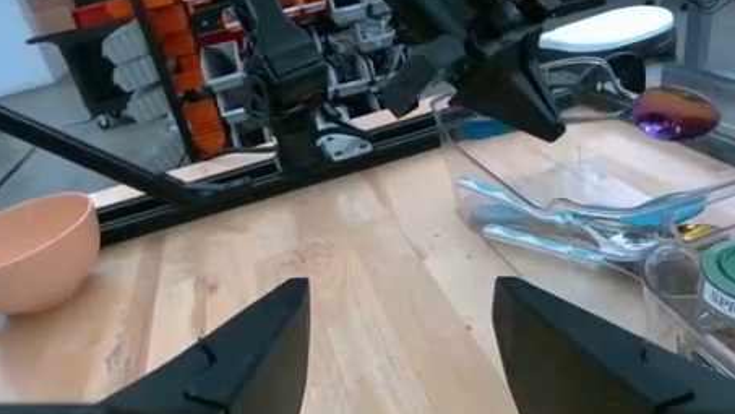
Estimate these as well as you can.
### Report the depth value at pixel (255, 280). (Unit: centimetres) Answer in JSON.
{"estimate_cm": 47.3}

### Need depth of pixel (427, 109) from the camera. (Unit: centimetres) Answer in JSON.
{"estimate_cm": 72.3}

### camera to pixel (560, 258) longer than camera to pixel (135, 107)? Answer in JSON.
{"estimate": false}

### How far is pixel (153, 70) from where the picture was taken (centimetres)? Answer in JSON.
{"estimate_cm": 255.4}

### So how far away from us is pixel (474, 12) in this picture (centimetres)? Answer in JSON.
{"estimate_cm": 34.1}

